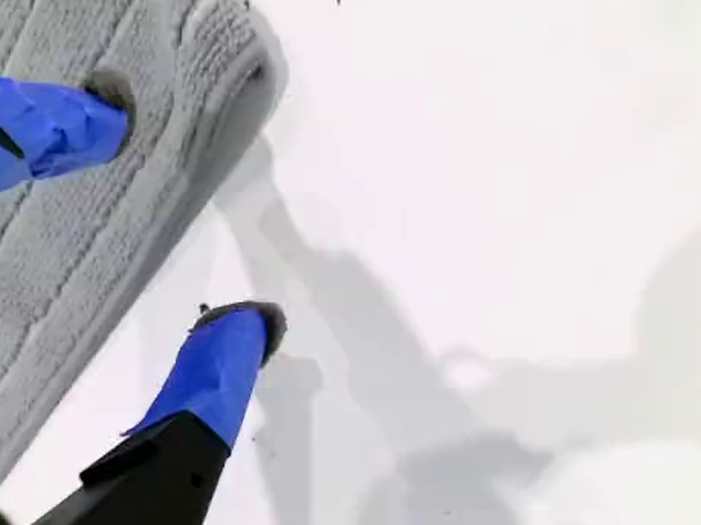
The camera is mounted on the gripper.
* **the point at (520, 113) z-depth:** 141 mm
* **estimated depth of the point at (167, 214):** 172 mm
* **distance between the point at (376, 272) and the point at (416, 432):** 38 mm
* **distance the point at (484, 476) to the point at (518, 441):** 12 mm
